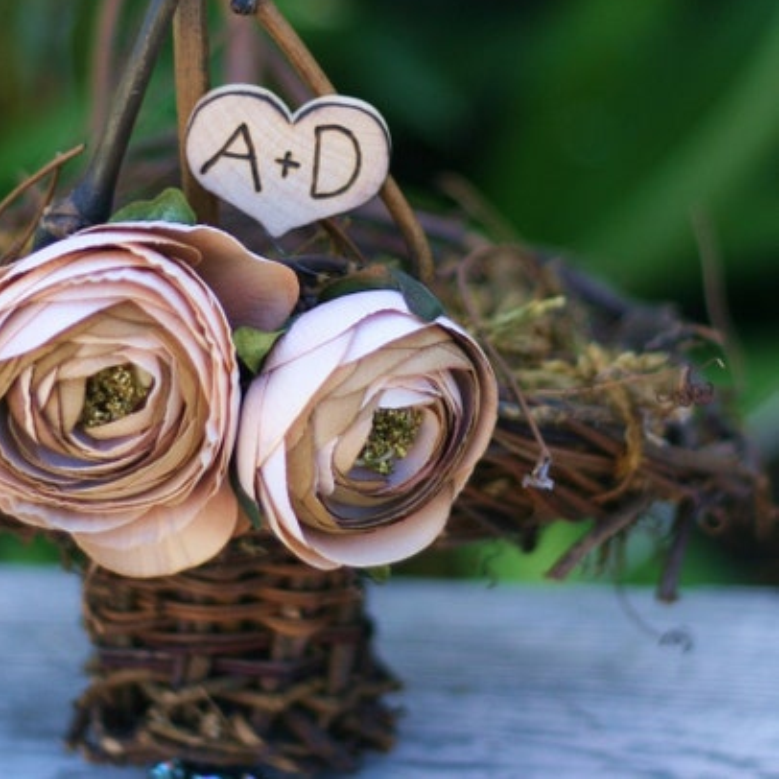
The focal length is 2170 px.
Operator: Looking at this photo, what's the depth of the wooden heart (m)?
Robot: Seen from the camera, the wooden heart lies at a depth of 0.33 m.
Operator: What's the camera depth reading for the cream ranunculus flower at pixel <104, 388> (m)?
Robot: Relative to the camera, the cream ranunculus flower at pixel <104, 388> sits at a depth of 0.32 m.
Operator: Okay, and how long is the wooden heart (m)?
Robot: The object referred to as the wooden heart is roughly 0.03 m long.
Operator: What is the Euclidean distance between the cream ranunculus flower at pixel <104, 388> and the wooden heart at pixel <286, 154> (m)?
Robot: The distance separating the cream ranunculus flower at pixel <104, 388> and the wooden heart at pixel <286, 154> is roughly 0.05 m.
